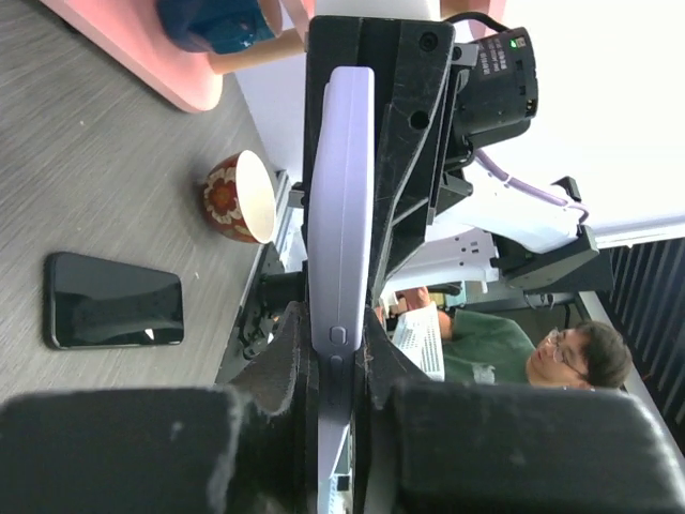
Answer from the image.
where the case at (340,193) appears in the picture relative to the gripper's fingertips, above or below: above
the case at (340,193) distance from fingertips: 68 mm
